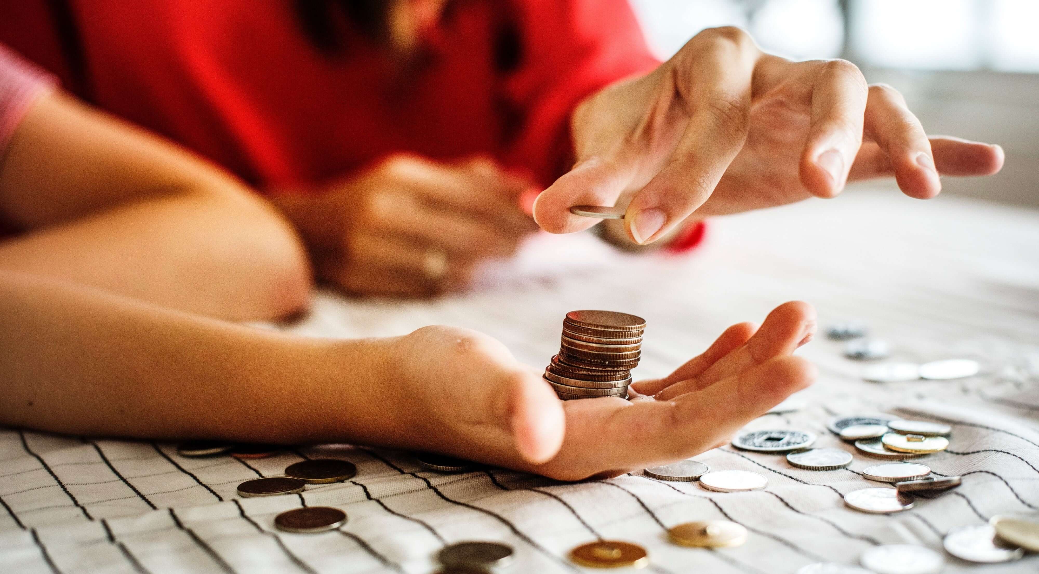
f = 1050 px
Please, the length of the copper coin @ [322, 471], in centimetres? close to 2.3 cm
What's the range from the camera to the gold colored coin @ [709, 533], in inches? Depth: 11.3 in.
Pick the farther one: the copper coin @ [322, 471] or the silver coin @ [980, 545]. the copper coin
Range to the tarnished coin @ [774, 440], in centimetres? Roughly 36.7 cm from the viewpoint.
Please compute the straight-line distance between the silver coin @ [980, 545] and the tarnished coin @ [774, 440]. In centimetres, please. Around 9.4 cm.
